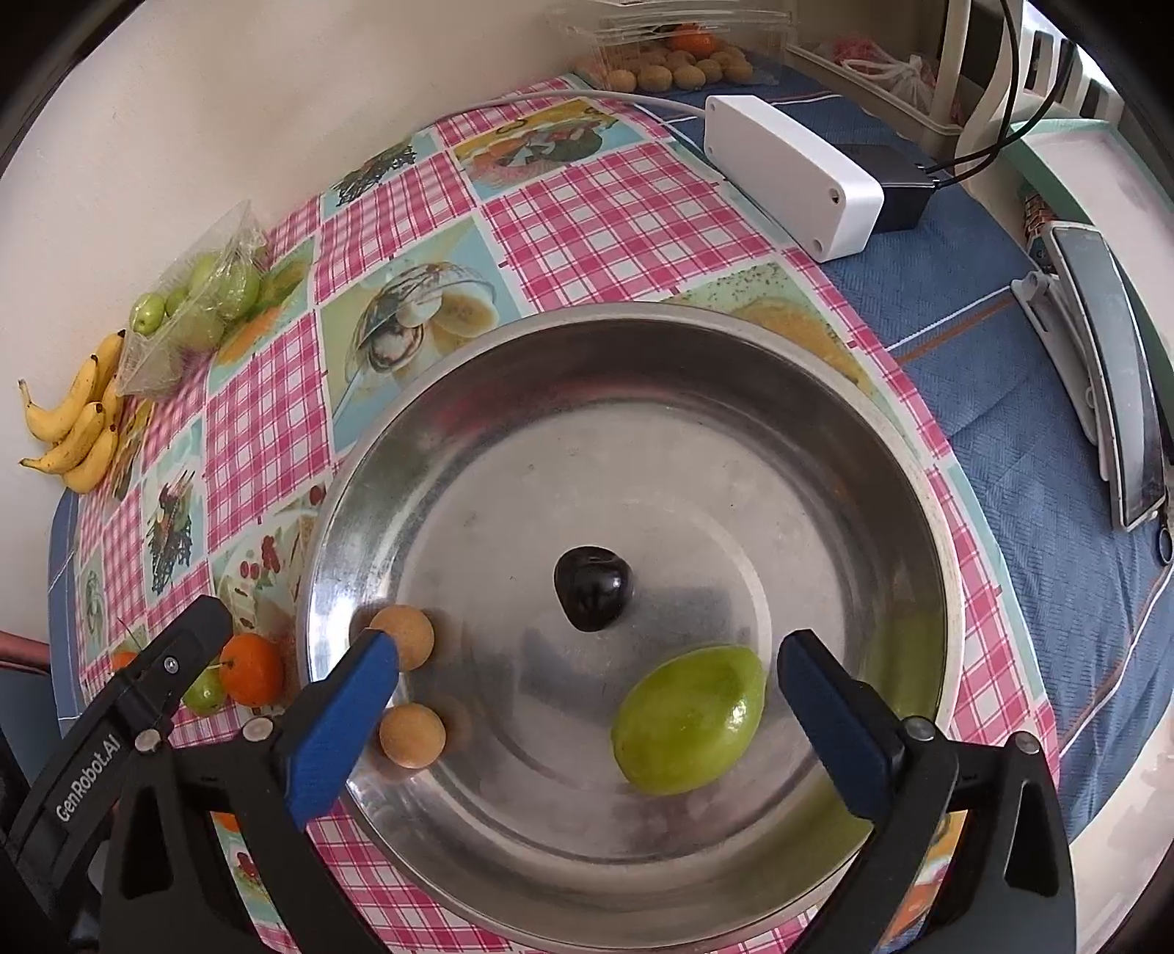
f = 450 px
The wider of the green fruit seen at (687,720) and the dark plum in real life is the green fruit.
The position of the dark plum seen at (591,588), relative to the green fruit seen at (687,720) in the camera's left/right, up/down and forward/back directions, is 0.026 m left, 0.034 m up and 0.025 m forward.
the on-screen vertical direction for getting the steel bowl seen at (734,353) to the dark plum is down
